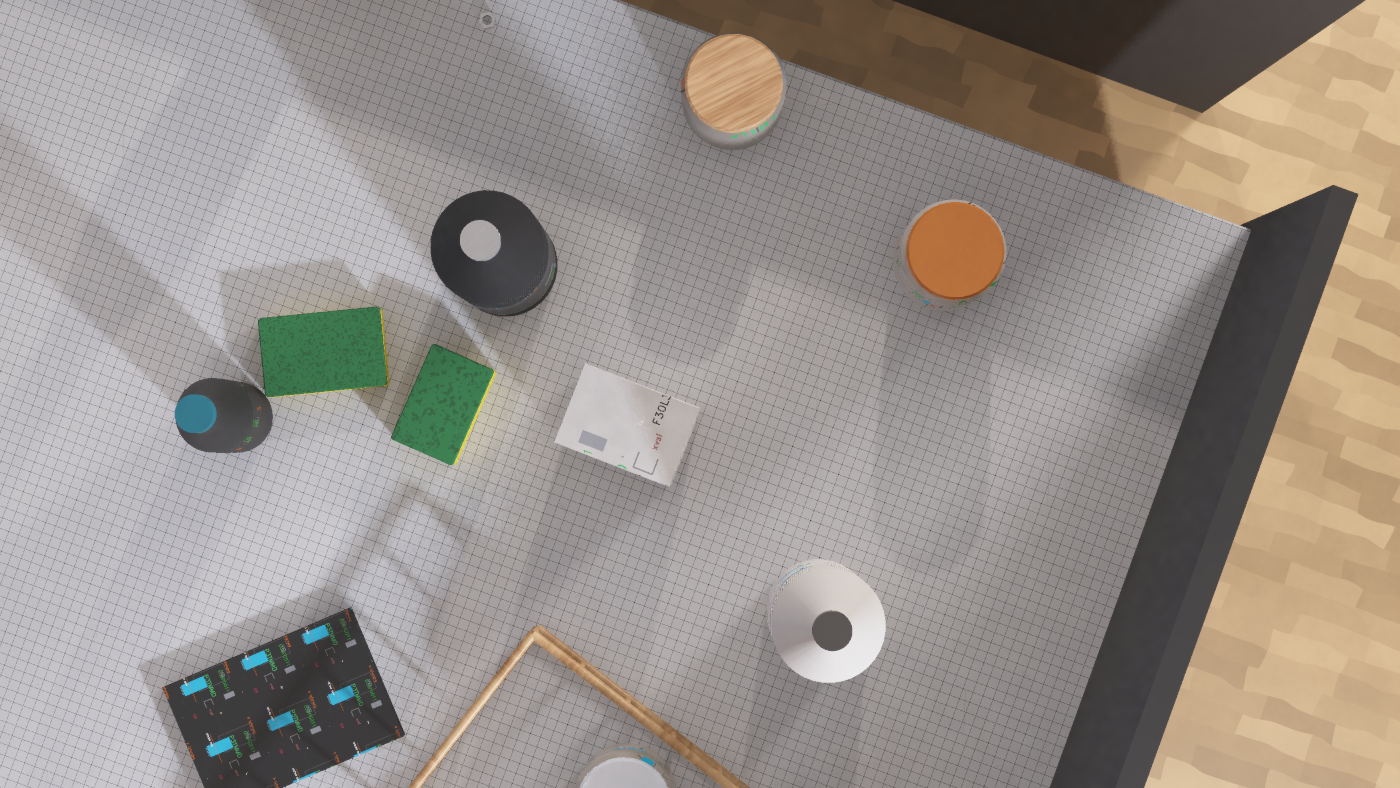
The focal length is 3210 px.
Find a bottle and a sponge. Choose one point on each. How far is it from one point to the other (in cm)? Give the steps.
Bottle: at (493, 253), depth ~ 240.2 cm
Sponge: at (443, 404), depth ~ 267.3 cm
Gap across the image ~ 12.8 cm
Depth gap = 267.3 - 240.2 = 27.1 cm
Distance = sqrt(gap across the image**2 + depth gap**2) = sqrt(12.8**2 + 27.1**2) = 30.0 cm
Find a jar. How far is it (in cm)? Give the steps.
Location: (733, 91)
Opposite edges: (734, 33), (734, 149)
Size in pixels = 149 - 33 = 116 px
Real size ~ 9.9 cm
Distance = focal length * real size / size in pixels = 3210 * 9.9 / 116 = 274.0 cm
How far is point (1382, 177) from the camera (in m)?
3.563
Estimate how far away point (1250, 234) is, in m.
2.708
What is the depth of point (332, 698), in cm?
269.2
